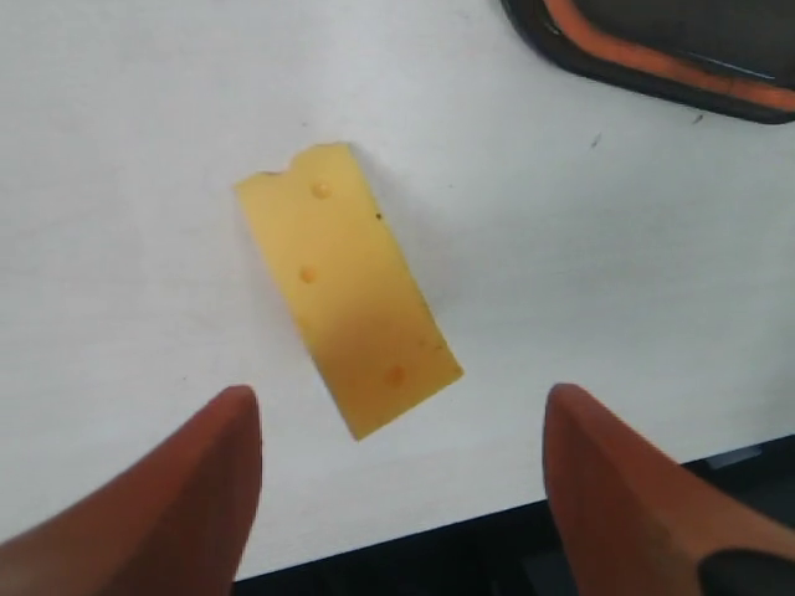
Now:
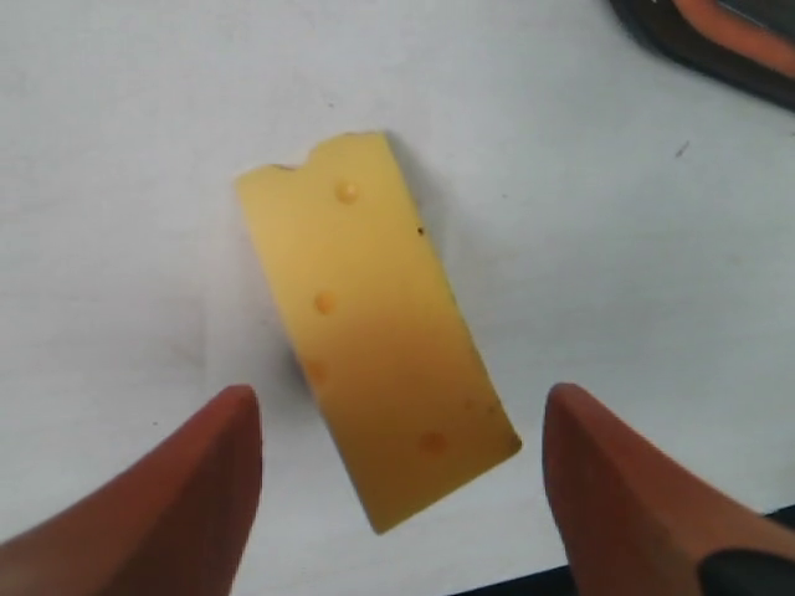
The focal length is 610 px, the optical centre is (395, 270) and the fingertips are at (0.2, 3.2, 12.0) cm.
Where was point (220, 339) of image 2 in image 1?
[230, 308]
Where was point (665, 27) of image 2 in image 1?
[560, 49]
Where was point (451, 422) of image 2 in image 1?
[409, 358]
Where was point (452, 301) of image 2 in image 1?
[405, 267]
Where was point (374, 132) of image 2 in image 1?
[339, 143]
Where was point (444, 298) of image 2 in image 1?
[399, 265]
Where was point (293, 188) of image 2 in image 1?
[279, 188]
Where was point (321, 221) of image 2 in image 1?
[298, 211]
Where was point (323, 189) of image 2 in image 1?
[302, 188]
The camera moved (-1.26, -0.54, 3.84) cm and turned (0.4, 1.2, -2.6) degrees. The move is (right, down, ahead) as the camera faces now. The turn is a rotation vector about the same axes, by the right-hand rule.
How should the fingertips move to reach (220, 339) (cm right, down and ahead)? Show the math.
Same point in image 1: (230, 308)
Lens distortion: small
Without the rotation = (230, 308) rotated by (-0.4, -1.2, 2.6) degrees = (214, 305)
Parallax in y = 305 − 339 = -34 px
Pixels from centre = 305 − 270 = 35 px
Depth = (focal length × move down − pixels from centre × move ahead) / parallax = (610 × (-0.54) − 35 × 3.84) / (-34) = (-329.4 − 134.4) / (-34) = -463.8 / (-34) = 13.6 cm
Right of the camera = (x − centre x) × depth / focal length = (220 − 395) × 13.6 / 610 = -3.9 cm
Down from the camera = (y − centre y) × depth / focal length = (339 − 270) × 13.6 / 610 = 1.5 cm
Offset = (right, down, depth) − fingertips = (-3.9, 1.5, 13.6) − (0.2, 3.2, 12.0) = (-4.1, -1.7, 1.6) cm
Would closing now pinch that exact spot? no
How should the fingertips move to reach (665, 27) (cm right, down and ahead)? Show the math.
Same point in image 1: (560, 49)
Lens distortion: small
Without the rotation = (560, 49) rotated by (-0.4, -1.2, 2.6) degrees = (556, 62)
Parallax in x = 556 − 665 = -109 px
Pixels from centre = 556 − 395 = 161 px
Depth = (focal length × move right − pixels from centre × move ahead) / parallax = (610 × (-1.26) − 161 × 3.84) / (-109) = (-768.6 − 618.24) / (-109) = -1386.84 / (-109) = 12.7 cm
Right of the camera = (x − centre x) × depth / focal length = (665 − 395) × 12.7 / 610 = 5.6 cm
Down from the camera = (y − centre y) × depth / focal length = (27 − 270) × 12.7 / 610 = -5.1 cm
Offset = (right, down, depth) − fingertips = (5.6, -5.1, 12.7) − (0.2, 3.2, 12.0) = (5.4, -8.3, 0.7) cm
Would closing now pinch that exact spot? no
